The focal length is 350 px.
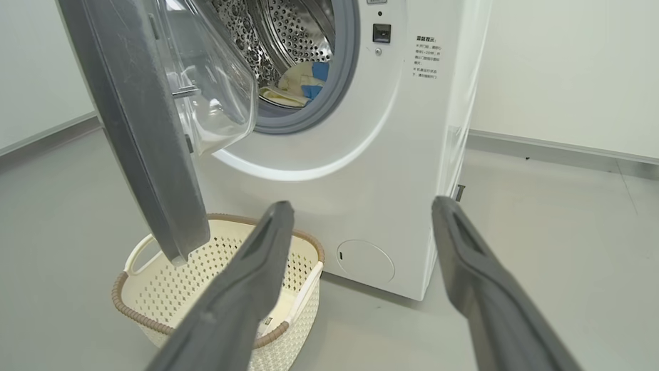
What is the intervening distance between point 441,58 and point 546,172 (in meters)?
0.82

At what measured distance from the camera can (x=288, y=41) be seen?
77.1 cm

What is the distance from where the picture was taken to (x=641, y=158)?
2.999 ft

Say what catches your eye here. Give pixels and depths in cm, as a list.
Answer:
- white wall panel (622, 28): 77.0 cm
- cream basket (194, 279): 70.1 cm

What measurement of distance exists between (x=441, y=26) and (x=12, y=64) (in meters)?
1.36

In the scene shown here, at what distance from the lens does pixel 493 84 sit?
96.7 centimetres

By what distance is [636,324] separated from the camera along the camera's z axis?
58.3 centimetres

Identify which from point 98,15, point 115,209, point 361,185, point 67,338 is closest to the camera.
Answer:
point 98,15

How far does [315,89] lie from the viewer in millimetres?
660

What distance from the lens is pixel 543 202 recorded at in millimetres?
881

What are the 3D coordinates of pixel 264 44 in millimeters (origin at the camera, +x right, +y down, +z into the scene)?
(-144, -313, 780)

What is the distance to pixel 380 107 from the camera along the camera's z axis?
463 millimetres

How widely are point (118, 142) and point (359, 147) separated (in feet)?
1.09

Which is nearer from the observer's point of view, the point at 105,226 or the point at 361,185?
the point at 361,185

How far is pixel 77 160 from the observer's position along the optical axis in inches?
47.54

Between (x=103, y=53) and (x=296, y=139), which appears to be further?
(x=296, y=139)

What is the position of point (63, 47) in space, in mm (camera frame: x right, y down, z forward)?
(-900, -468, 1227)

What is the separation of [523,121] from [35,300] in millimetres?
1246
